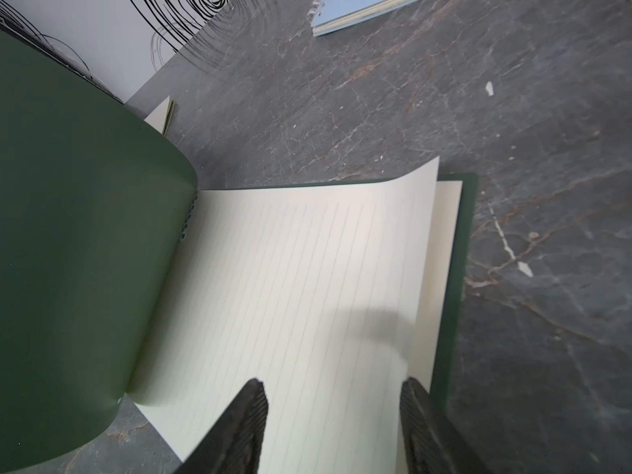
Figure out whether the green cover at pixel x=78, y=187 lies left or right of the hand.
Left
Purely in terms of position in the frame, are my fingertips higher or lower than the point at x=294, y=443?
Higher
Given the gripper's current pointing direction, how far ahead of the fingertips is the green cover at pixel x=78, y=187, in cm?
8.7 cm
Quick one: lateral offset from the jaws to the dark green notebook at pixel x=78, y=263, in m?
0.153 m to the left
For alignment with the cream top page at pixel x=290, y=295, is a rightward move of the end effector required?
No
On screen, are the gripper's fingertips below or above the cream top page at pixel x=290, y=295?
Below
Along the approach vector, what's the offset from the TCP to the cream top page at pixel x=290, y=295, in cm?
7.1 cm
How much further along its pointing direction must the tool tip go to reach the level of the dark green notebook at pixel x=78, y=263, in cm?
7.3 cm
